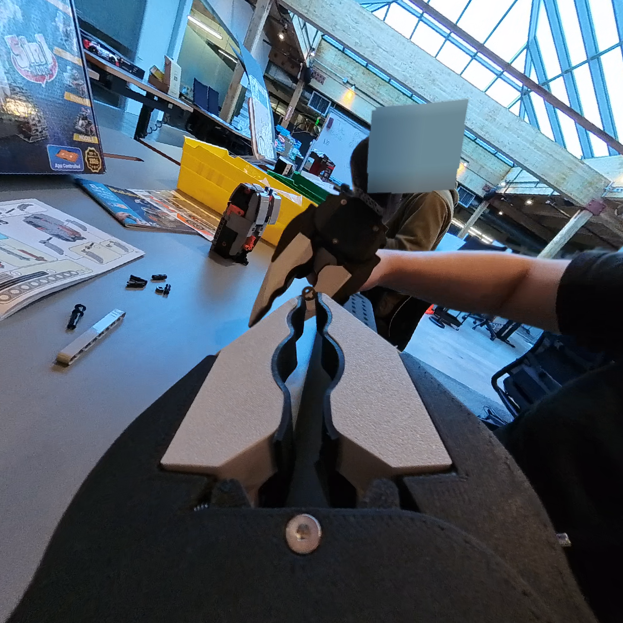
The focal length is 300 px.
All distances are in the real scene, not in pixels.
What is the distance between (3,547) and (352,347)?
163mm

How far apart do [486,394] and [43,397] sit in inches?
126.63

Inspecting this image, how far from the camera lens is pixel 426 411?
0.075 m

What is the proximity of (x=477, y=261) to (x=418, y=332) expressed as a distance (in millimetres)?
3135

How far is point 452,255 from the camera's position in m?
0.428

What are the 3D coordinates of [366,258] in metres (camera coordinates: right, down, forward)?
(0.053, -0.051, 0.289)

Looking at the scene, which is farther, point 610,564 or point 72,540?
point 610,564

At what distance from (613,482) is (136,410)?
1.178 ft

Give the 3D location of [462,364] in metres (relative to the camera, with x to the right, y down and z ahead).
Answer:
(1.603, 0.563, 3.133)

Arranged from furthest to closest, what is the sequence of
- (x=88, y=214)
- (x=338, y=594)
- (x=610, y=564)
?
(x=88, y=214), (x=610, y=564), (x=338, y=594)

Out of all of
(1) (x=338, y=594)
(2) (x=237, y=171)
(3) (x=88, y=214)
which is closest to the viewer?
(1) (x=338, y=594)

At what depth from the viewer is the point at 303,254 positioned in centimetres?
28.8

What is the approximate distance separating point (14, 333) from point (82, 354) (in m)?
0.041

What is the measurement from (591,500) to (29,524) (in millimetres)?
365

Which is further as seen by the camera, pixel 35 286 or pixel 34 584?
pixel 35 286

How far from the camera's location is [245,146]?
4.583 metres

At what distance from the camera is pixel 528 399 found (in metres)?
1.615

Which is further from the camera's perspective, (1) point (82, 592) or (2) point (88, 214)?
(2) point (88, 214)

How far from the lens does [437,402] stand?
0.253 ft

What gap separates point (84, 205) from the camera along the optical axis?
1.280 ft

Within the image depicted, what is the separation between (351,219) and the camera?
0.296 metres

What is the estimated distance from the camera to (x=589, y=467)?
244 millimetres

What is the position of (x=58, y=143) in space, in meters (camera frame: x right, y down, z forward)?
(-0.302, -0.201, 0.371)
